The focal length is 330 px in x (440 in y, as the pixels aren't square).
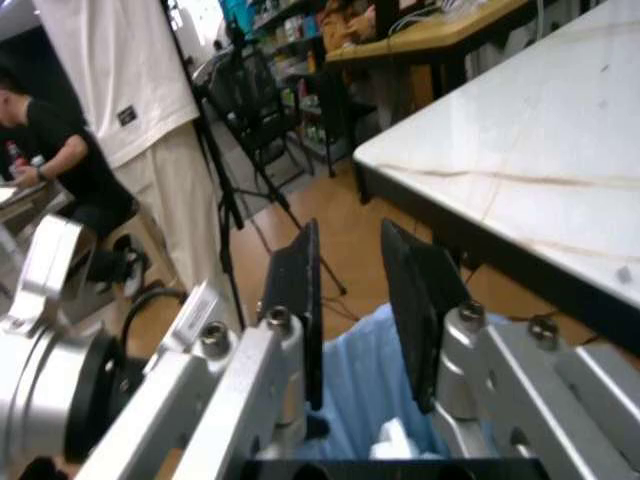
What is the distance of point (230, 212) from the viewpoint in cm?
122.1

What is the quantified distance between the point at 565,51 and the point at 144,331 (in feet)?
7.344

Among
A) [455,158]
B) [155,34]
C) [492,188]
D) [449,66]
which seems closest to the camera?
[492,188]

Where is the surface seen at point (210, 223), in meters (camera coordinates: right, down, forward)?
(-0.343, -0.046, 1.037)

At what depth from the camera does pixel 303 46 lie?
2665 mm

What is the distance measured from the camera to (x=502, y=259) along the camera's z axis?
0.281 metres

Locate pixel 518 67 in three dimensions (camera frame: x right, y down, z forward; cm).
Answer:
(31.7, -20.8, 50.7)

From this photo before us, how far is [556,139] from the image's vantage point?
0.323m

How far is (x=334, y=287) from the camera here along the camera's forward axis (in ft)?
5.319

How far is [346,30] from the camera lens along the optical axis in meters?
1.753

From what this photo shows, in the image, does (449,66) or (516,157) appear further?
(449,66)

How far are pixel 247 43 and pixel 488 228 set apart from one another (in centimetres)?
345.4

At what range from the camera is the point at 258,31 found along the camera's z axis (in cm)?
325.0

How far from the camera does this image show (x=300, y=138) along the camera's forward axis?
2.880 meters

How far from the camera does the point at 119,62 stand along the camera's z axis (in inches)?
33.68

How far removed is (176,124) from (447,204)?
807 mm

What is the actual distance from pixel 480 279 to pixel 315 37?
5.205ft

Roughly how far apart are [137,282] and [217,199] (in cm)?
128.4

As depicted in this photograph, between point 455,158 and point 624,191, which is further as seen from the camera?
point 455,158

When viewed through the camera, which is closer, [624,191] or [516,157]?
[624,191]

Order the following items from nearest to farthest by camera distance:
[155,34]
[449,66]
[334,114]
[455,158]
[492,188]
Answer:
[492,188] < [455,158] < [155,34] < [449,66] < [334,114]

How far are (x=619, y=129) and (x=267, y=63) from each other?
3161 millimetres

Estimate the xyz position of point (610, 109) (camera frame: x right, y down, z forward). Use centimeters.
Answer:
(29.6, -10.1, 32.5)
